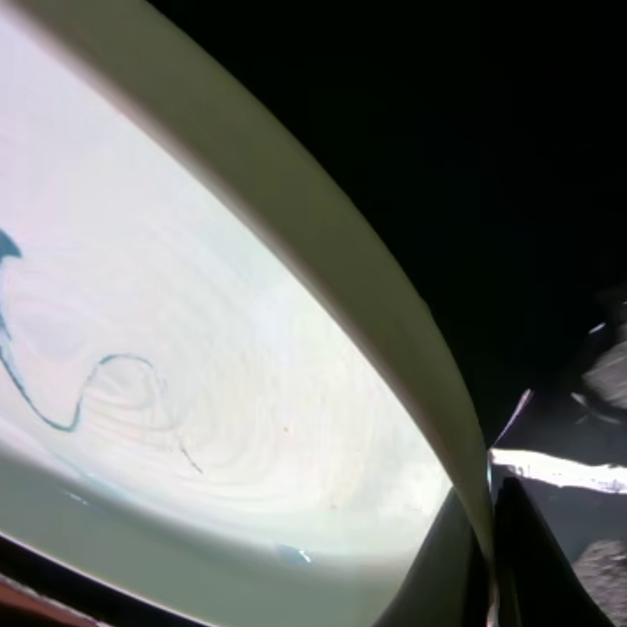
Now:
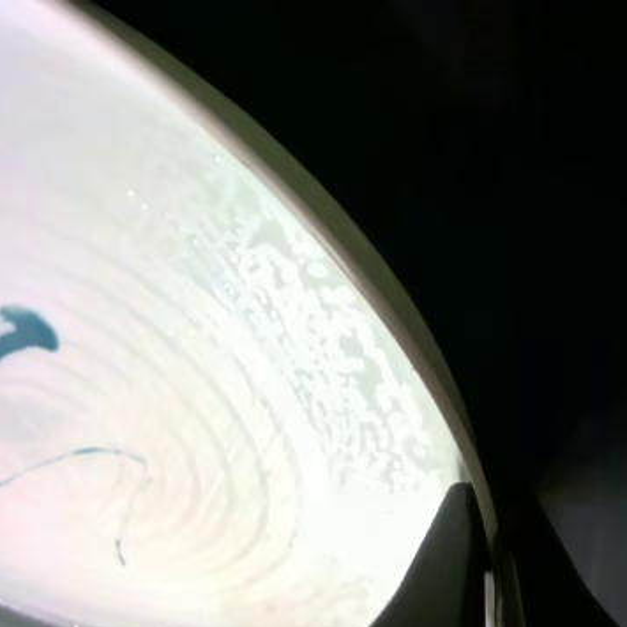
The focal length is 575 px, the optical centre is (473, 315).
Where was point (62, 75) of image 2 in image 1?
out of view
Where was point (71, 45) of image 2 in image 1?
out of view
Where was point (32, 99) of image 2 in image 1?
out of view
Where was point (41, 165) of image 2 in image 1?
out of view
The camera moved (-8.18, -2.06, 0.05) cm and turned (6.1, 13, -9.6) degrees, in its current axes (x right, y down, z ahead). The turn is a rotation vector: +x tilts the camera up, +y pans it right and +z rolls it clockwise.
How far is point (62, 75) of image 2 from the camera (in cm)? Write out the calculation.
In image 1: out of view, so can't triangulate
Depth ≈ 8.8 cm
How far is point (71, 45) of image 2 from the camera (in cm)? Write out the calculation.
In image 1: out of view, so can't triangulate
Depth ≈ 8.5 cm
